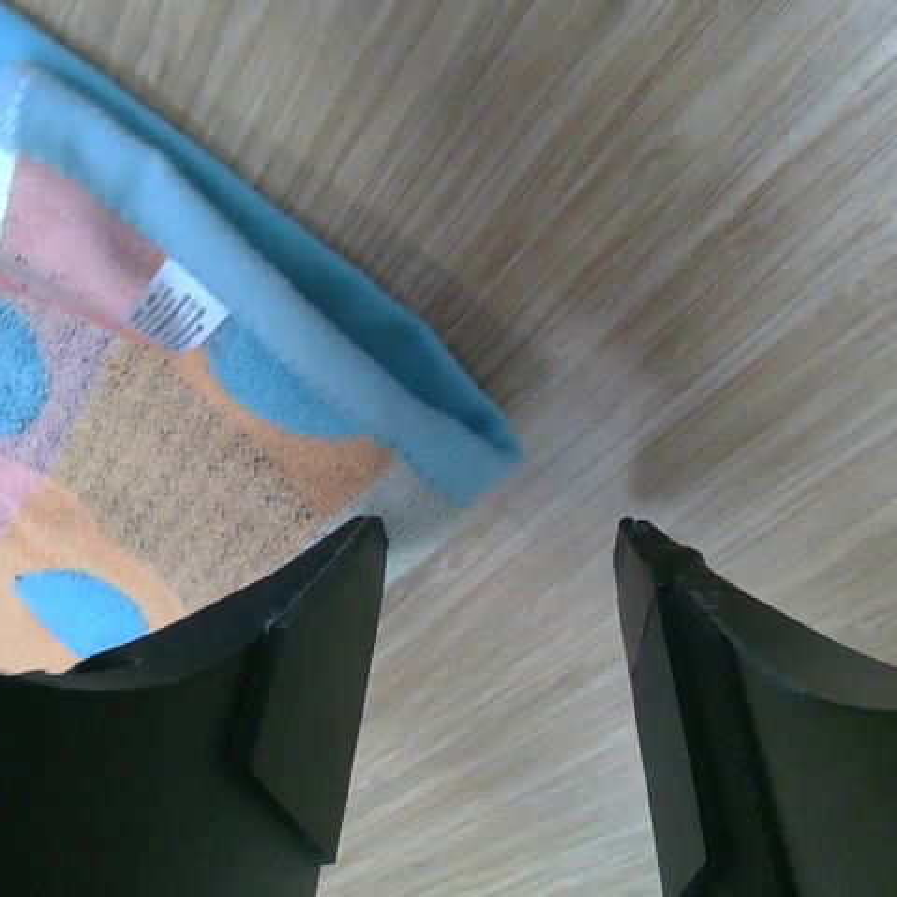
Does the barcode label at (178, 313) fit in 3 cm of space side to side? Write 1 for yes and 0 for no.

1

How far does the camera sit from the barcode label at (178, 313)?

About 14.6 cm.

